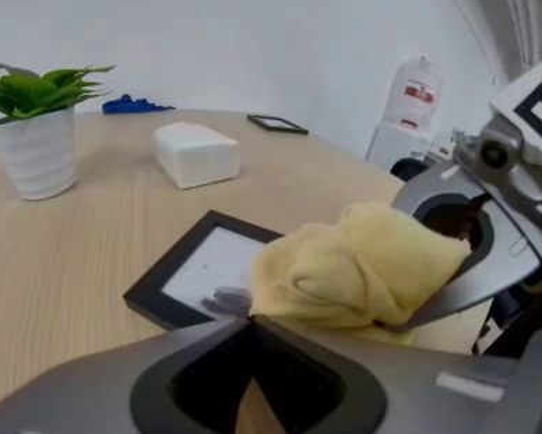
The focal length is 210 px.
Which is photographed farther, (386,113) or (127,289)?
(386,113)

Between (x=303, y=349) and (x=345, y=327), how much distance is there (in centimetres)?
5.5

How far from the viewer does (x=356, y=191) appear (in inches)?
13.89

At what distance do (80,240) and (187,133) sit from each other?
7.44 inches

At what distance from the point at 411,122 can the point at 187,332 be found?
1539 millimetres

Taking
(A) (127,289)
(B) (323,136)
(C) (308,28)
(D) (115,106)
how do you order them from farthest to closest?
(B) (323,136)
(C) (308,28)
(D) (115,106)
(A) (127,289)

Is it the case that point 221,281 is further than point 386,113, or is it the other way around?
point 386,113

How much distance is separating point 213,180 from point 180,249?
0.136m

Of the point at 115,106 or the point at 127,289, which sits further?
the point at 115,106

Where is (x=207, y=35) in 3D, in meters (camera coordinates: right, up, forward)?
(-0.225, 0.709, 0.640)

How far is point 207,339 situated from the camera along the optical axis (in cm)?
7.7

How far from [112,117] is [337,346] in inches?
31.47

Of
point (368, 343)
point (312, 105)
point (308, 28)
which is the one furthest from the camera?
point (312, 105)

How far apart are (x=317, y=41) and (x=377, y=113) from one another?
0.612 metres

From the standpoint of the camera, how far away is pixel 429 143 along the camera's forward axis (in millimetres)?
1123

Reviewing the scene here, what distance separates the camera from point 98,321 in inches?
3.85

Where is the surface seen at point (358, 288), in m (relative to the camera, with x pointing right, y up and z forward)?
(0.040, -0.032, 0.090)

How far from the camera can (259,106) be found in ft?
2.963

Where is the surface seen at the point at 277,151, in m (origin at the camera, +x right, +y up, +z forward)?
(0.015, 0.145, 0.453)

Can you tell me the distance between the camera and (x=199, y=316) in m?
0.118

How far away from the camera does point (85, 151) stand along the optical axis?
11.47 inches

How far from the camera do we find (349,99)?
3.504ft

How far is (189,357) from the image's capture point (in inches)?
2.38
